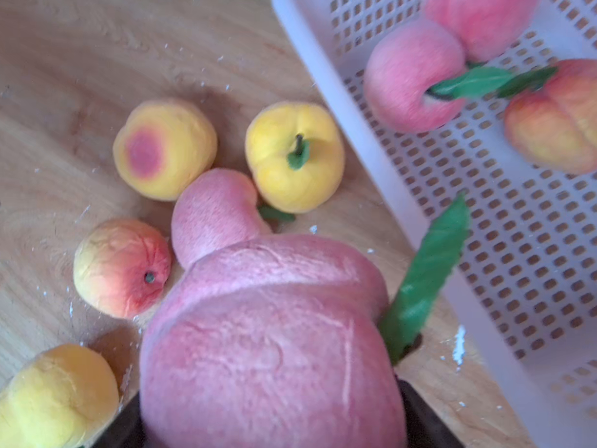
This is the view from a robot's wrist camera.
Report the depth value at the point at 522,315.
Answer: around 26.2 cm
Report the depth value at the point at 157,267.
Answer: around 25.0 cm
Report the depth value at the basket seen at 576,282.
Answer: around 26.1 cm
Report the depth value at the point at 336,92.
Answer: around 19.4 cm
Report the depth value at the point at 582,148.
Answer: around 23.1 cm
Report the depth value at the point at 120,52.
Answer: around 33.7 cm
